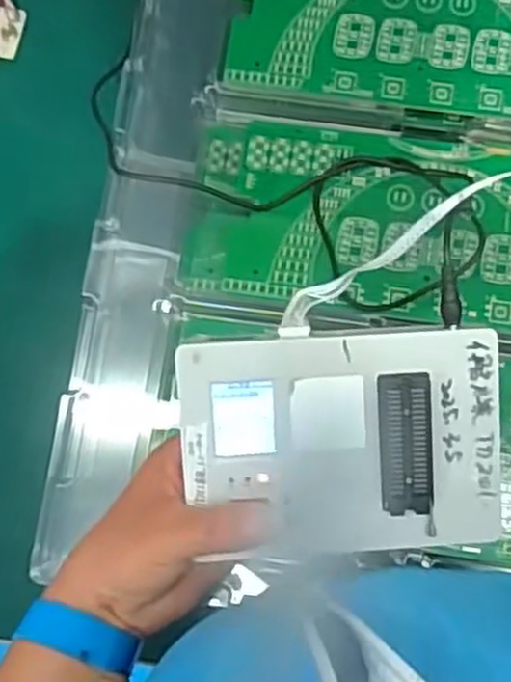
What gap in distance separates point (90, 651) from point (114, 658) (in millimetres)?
14

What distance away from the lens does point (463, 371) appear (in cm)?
35.0

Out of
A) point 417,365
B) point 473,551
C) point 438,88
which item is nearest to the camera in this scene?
point 417,365

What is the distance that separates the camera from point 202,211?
1.551 ft

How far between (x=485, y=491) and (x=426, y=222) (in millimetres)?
148

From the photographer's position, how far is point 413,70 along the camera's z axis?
17.85 inches

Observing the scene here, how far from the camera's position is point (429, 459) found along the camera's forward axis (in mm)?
357

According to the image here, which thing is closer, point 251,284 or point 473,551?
point 473,551

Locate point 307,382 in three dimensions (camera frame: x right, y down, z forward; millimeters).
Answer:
(25, 19, 355)

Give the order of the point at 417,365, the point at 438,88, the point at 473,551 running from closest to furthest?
the point at 417,365
the point at 473,551
the point at 438,88

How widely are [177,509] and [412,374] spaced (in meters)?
0.128

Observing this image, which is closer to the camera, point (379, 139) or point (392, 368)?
point (392, 368)

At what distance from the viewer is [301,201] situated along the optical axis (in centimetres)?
45.4

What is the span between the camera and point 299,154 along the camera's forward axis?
1.504 feet

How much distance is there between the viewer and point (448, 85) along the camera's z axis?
449 mm

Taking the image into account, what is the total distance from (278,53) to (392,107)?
0.261 feet

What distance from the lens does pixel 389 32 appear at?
0.459m

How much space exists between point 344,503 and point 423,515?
0.039 m

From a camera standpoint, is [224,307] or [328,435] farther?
[224,307]

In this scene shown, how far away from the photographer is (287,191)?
1.491 ft

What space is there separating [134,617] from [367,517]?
122mm

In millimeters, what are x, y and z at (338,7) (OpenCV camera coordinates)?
(53, -210, 465)

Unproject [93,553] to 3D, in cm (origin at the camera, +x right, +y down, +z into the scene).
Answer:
(-7.6, 10.0, 36.9)
